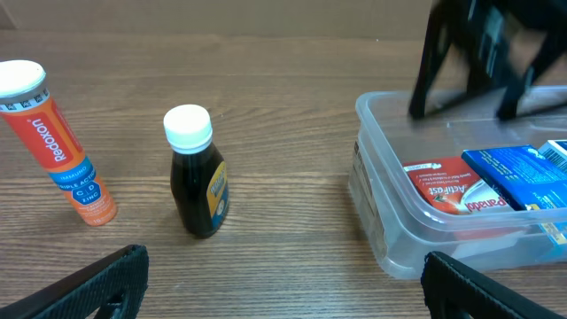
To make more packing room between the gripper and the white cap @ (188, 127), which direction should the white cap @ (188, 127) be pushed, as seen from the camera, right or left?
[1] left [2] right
1
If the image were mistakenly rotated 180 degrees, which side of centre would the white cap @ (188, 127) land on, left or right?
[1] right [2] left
1
